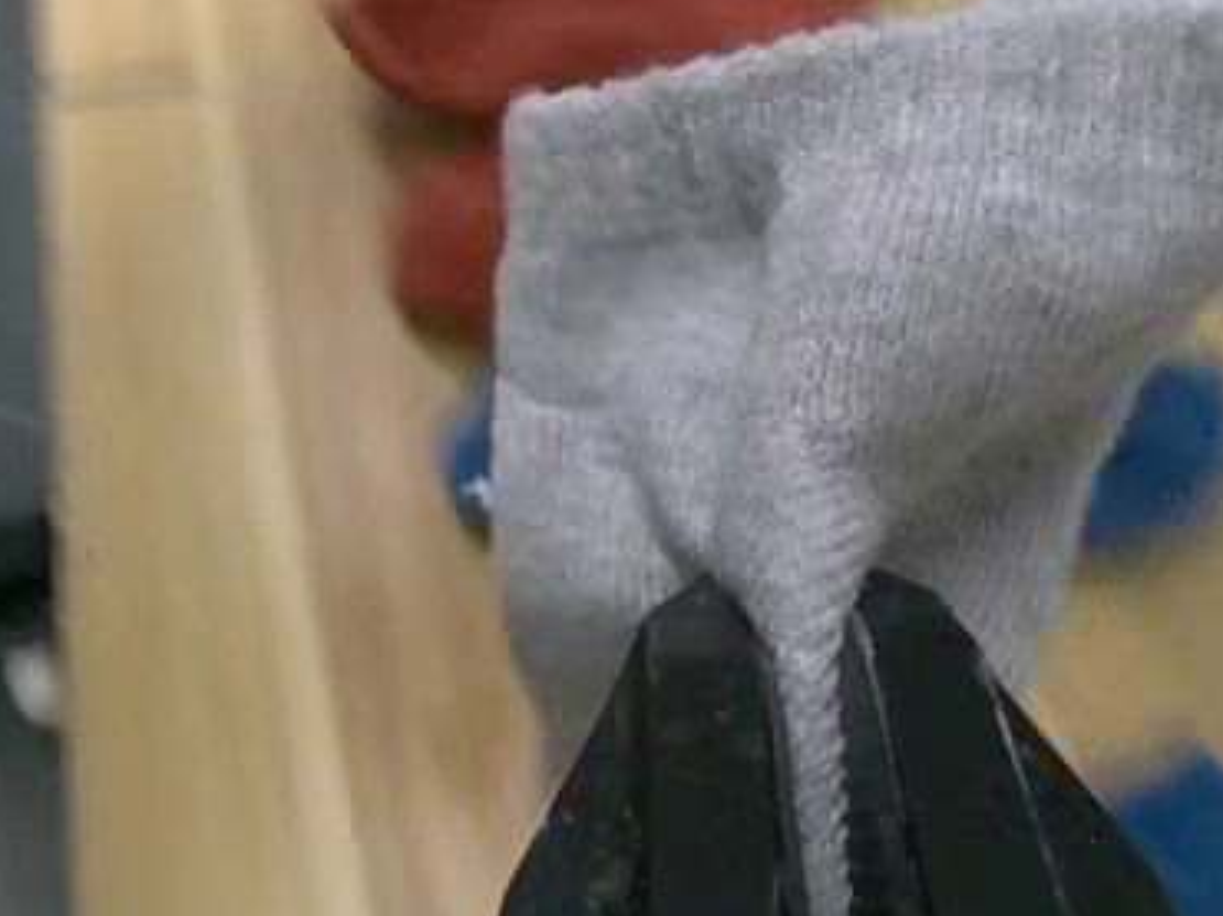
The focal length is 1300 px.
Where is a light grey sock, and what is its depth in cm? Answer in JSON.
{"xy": [841, 289], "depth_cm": 8.8}
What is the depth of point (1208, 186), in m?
0.084
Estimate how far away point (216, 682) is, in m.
0.254
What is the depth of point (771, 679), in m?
0.079
